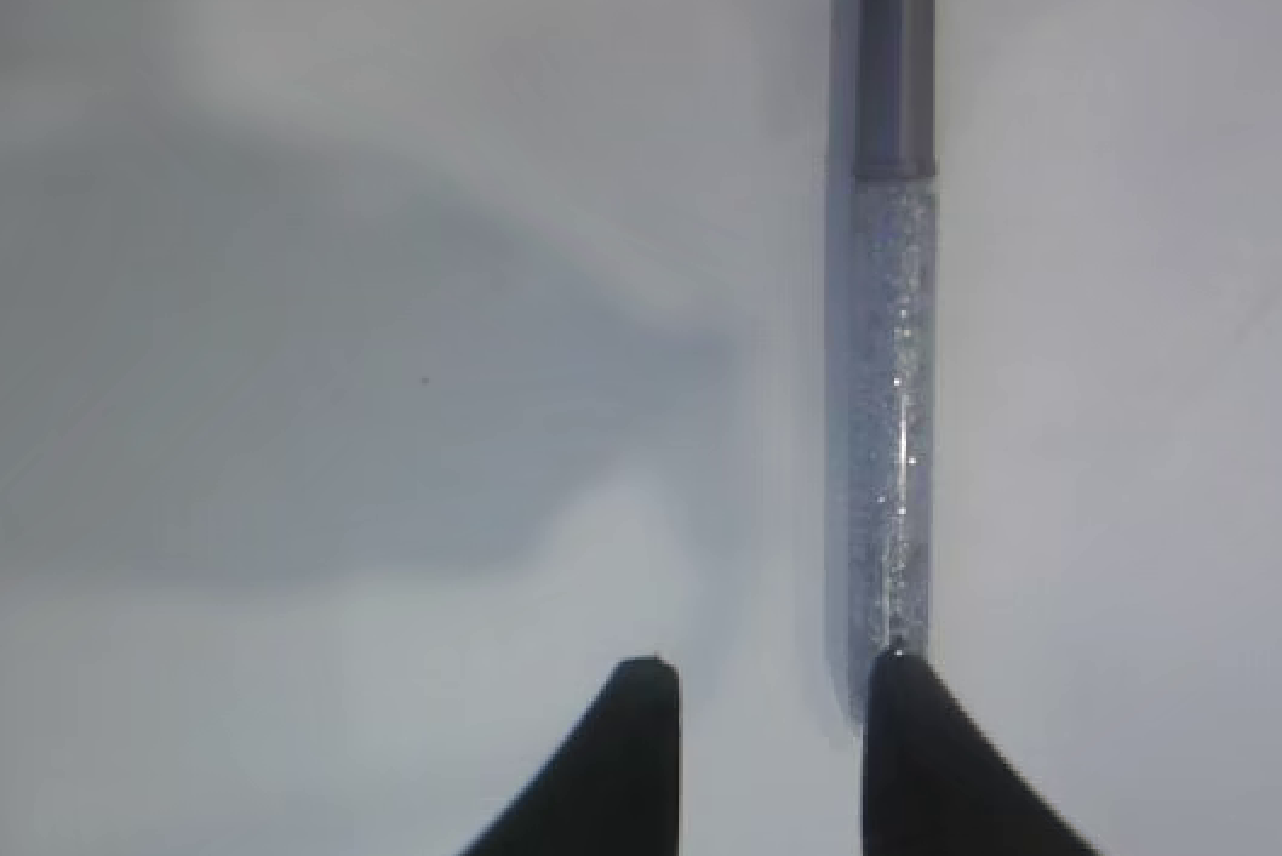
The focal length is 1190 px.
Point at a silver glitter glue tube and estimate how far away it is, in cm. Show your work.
Pixel: (888, 326)
Edges: (851, 338), (931, 340)
Size in pixels = √((931 − 851)² + (340 − 338)²) = 80 px
Actual size ≈ 1.3 cm
Distance from the camera = focal length × actual size ÷ size in pixels = 1190 × 1.3 ÷ 80 = 19.3 cm
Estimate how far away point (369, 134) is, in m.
0.19
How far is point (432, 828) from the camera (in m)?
0.21
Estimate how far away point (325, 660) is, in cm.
20.4
